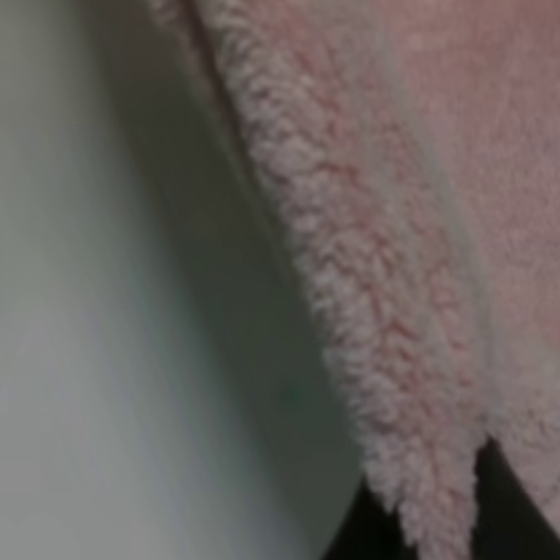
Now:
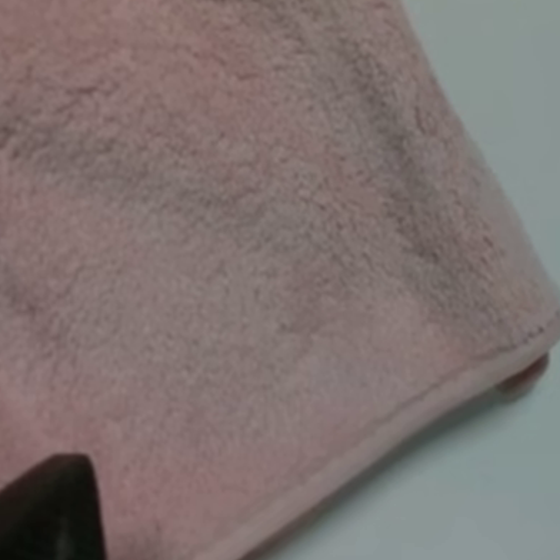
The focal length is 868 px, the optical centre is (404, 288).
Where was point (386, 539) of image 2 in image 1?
out of view
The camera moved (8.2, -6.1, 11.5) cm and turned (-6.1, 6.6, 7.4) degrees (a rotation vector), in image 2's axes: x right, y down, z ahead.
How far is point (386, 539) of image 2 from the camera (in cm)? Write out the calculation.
In image 1: out of view, so can't triangulate
Depth ≈ 21.9 cm
